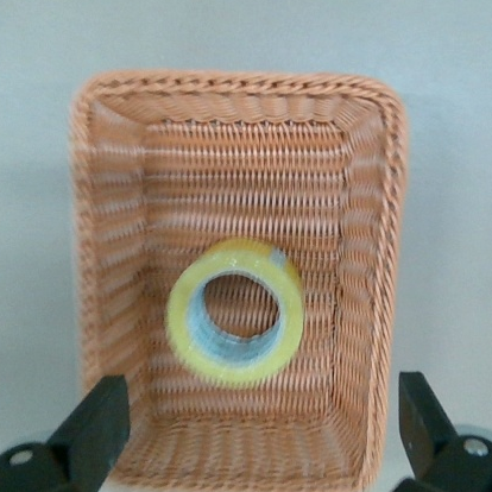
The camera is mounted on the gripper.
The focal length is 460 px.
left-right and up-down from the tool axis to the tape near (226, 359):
Left by 4.4 centimetres / down by 8.7 centimetres
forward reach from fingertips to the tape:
21.1 centimetres
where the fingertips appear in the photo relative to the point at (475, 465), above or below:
Above
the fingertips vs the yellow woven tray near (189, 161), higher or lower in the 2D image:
Lower
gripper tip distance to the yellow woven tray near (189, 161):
25.8 centimetres
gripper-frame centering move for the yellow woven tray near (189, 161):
Left by 7.5 centimetres / up by 7.7 centimetres
